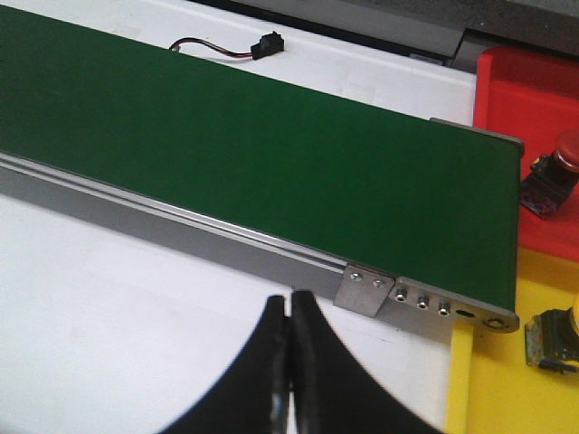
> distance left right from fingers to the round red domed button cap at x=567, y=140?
The side-to-side move that centers the gripper on the round red domed button cap at x=567, y=140 is 21.9 cm right.
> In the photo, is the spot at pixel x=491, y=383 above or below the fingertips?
In the photo, the spot at pixel x=491, y=383 is below the fingertips.
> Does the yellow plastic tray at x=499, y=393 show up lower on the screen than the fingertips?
Yes.
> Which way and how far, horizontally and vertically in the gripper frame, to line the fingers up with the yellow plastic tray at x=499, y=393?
Aligning the claw with the yellow plastic tray at x=499, y=393 in the end effector's frame takes 14.7 cm right and 16.6 cm down.
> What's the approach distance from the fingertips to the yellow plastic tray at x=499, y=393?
Moving straight along its axis, the tool tip reaches the level of the yellow plastic tray at x=499, y=393 after 15.6 cm.
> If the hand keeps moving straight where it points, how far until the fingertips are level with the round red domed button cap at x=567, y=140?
The approach-axis offset between the TCP and the round red domed button cap at x=567, y=140 is 25.8 cm.
